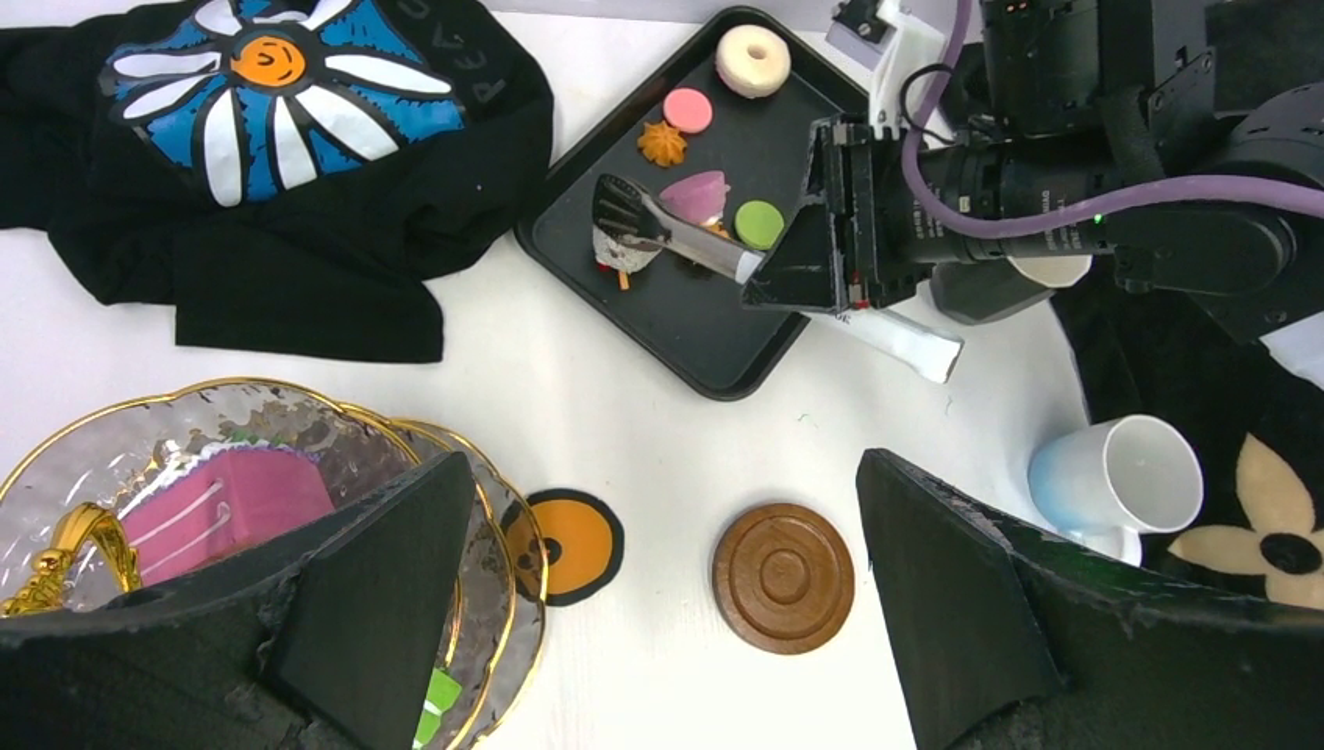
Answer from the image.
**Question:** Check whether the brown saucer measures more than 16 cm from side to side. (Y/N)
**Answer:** N

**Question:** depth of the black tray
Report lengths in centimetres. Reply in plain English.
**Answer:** I'd say 55.4 cm.

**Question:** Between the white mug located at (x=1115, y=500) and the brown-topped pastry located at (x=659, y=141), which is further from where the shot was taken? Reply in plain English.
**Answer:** the brown-topped pastry

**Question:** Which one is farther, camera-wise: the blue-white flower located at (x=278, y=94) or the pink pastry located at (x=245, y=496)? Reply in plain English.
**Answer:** The blue-white flower is more distant.

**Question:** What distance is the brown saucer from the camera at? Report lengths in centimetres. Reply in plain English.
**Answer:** It's 50.4 cm away.

